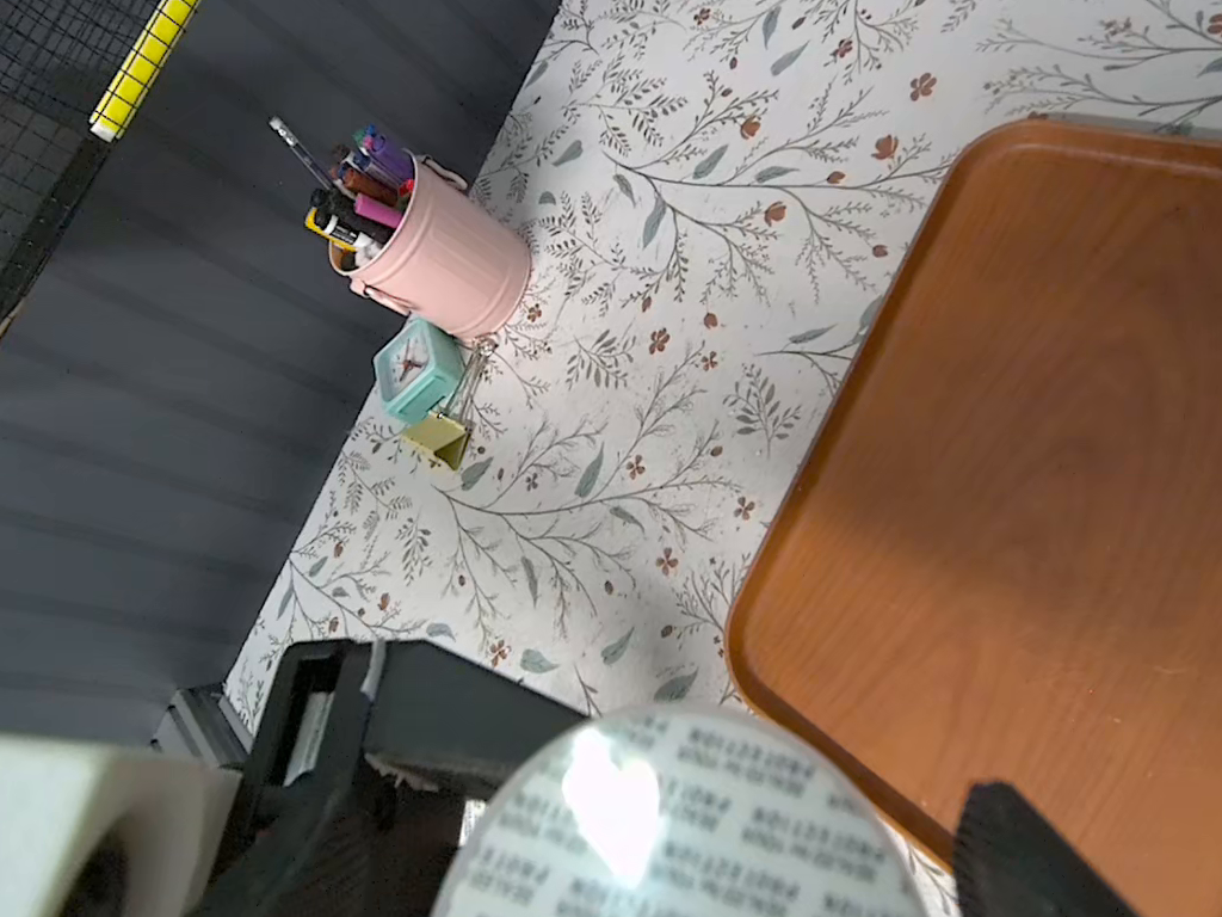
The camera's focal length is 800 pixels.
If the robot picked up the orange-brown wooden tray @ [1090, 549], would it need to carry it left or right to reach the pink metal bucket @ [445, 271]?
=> left
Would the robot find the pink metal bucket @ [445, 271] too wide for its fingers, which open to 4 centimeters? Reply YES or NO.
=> YES
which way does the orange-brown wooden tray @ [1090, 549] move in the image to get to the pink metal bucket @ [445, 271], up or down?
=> up
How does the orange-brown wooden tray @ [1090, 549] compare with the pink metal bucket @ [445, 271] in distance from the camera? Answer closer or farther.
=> closer
